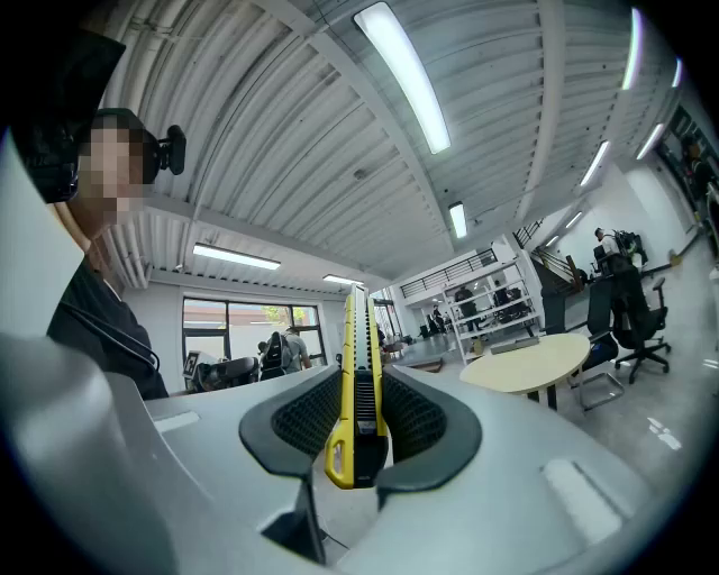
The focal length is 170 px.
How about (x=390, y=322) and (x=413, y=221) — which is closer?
(x=413, y=221)

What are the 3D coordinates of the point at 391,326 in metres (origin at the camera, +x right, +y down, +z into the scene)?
(1.291, 1.798, 7.029)

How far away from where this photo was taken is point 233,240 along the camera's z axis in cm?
210.7

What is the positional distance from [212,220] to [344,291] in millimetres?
4594

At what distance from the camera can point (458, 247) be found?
4.199 metres

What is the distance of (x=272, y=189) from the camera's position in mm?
1588

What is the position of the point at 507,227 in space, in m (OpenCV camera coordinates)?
(3.730, -1.446, 3.431)

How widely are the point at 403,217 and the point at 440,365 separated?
3654mm

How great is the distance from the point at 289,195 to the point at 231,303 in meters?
2.997

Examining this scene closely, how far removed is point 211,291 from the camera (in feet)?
9.398

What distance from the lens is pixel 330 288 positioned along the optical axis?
16.909 ft

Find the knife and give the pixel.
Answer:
(358, 336)

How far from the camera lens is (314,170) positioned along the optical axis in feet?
4.997

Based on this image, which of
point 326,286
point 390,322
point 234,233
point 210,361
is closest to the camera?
point 210,361

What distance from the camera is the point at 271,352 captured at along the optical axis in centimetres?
157.4

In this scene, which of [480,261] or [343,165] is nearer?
[343,165]

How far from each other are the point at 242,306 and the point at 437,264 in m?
5.194

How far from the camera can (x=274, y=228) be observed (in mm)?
2165
